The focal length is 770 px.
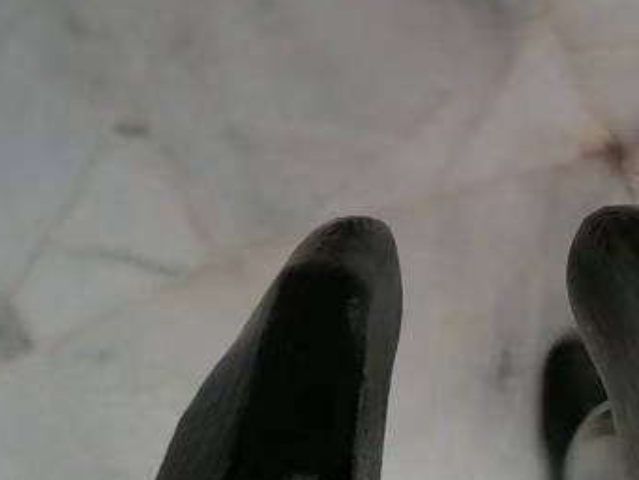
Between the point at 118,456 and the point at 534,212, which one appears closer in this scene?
the point at 534,212

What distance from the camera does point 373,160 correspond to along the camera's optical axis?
0.715 meters

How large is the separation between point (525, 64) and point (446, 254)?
19.1 cm

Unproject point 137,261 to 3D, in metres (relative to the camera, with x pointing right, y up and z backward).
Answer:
(-0.176, -0.020, -0.784)

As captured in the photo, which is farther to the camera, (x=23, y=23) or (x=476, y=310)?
(x=23, y=23)

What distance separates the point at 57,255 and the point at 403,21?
16.67 inches

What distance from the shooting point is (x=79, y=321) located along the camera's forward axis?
0.796 metres

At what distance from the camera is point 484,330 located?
2.178 ft

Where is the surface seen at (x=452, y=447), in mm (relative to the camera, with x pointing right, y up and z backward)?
(116, -180, -663)

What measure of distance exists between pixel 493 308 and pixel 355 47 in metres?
0.294

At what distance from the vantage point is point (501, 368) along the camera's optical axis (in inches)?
25.86

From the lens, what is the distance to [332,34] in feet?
2.508

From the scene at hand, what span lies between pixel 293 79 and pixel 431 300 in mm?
265

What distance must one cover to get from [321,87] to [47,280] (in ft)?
1.111

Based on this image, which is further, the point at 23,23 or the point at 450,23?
the point at 23,23

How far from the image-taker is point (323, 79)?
75.5 centimetres

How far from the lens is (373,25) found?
0.750m

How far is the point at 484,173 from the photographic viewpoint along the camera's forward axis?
26.63 inches

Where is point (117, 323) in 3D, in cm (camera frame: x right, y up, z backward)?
(-19.3, -7.9, -78.0)

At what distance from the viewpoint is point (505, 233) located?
2.182 feet

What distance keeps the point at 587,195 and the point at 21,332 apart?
1.874ft
